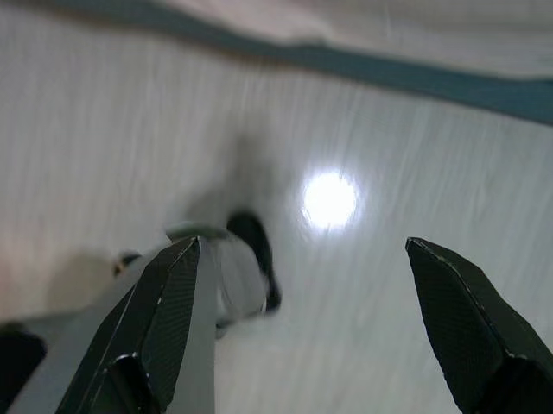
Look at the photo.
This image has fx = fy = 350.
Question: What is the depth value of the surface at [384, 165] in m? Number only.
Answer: 0.596

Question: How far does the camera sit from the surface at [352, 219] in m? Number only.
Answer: 0.606

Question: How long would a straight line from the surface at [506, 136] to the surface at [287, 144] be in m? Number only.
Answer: 0.370

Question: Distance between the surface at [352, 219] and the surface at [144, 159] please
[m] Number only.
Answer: 0.380

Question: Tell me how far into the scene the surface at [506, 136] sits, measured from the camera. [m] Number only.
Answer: 0.585

